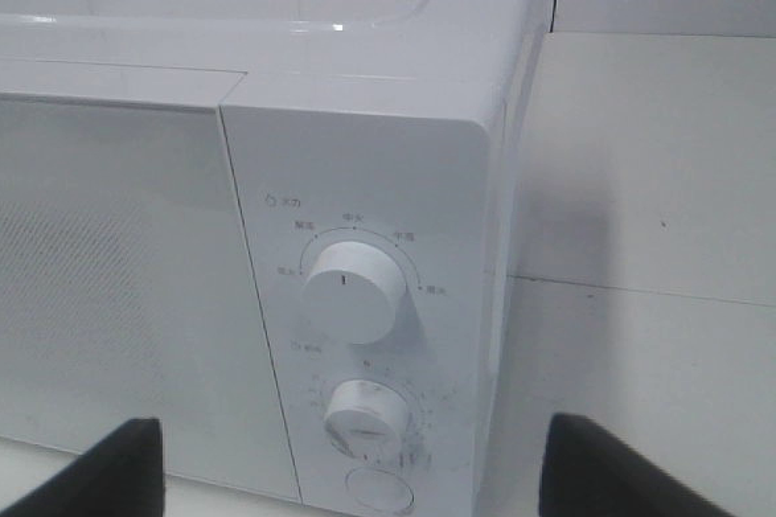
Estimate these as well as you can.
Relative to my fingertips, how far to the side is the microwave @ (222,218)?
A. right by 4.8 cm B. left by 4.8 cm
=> B
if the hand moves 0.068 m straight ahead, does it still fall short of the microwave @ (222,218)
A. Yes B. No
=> A
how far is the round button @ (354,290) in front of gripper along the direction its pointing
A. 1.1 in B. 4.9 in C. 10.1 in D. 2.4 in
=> B
